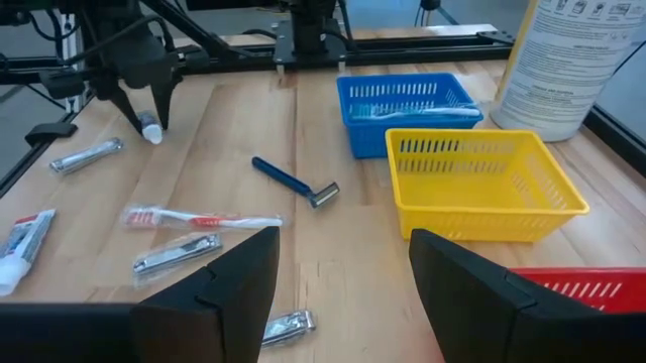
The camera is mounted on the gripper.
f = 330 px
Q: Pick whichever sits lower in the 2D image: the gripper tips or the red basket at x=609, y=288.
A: The red basket at x=609, y=288 is lower in the 2D image.
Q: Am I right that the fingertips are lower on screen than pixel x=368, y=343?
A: No.
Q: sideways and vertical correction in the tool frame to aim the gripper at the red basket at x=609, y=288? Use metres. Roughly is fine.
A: Shift 0.19 metres to the right and 0.09 metres down.
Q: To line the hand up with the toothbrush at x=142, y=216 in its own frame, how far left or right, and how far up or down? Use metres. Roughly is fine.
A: Aligning the claw with the toothbrush at x=142, y=216 in the gripper's own frame takes 0.19 metres to the left and 0.09 metres down.
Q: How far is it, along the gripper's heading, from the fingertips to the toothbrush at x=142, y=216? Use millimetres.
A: Close to 208 millimetres.
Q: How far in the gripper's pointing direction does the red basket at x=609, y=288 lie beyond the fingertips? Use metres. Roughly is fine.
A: 0.09 metres more.
